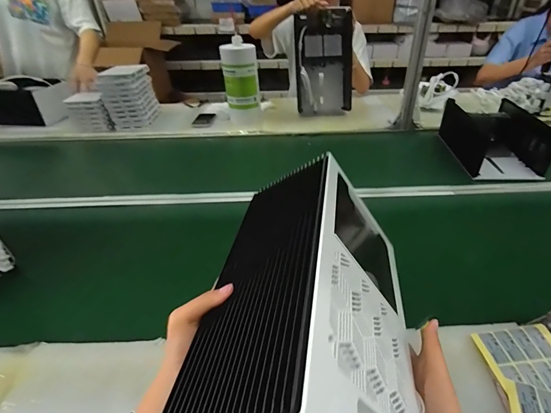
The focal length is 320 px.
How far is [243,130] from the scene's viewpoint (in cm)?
126.4

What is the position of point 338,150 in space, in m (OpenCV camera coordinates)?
(0.246, -0.212, 1.228)

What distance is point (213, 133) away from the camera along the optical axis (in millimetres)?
1248

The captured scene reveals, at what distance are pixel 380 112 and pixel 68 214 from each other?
1106 mm

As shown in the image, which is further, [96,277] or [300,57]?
[300,57]

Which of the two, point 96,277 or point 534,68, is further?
point 534,68

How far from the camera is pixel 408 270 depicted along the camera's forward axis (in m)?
0.918

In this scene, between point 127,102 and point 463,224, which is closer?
point 463,224

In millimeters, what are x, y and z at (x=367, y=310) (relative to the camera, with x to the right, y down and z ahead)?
(95, 107, 317)

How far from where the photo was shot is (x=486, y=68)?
63.19 inches

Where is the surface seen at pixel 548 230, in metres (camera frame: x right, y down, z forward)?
(0.641, 0.056, 0.694)

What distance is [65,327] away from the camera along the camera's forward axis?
0.748 meters

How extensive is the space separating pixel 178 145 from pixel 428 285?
96.6 centimetres

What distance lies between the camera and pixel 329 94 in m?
1.349

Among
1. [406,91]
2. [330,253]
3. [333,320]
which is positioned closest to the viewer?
[333,320]

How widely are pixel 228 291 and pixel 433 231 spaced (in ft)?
2.552

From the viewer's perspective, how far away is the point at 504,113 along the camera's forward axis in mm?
1032

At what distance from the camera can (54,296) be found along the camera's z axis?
765 mm

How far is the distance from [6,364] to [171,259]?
14.97 inches

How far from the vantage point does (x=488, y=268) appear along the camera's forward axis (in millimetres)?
781

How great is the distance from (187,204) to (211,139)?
42.9 centimetres

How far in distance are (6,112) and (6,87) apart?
0.435ft

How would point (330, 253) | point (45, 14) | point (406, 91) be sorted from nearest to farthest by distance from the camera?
point (330, 253) < point (406, 91) < point (45, 14)
